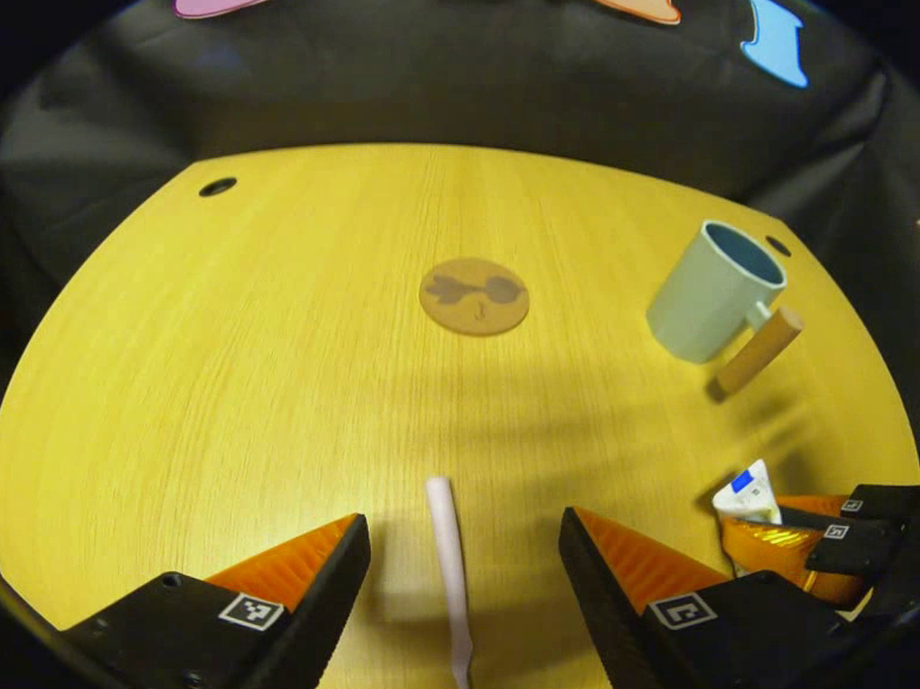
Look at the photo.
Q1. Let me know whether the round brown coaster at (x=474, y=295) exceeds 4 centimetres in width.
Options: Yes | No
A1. Yes

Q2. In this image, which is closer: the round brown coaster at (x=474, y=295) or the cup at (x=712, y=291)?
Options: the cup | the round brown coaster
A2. the cup

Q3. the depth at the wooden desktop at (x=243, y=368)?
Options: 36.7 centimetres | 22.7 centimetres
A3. 22.7 centimetres

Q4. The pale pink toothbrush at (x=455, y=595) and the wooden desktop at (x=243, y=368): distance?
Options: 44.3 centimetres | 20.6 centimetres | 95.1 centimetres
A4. 20.6 centimetres

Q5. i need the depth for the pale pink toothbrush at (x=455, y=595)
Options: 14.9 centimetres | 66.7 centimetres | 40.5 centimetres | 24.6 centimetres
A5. 14.9 centimetres

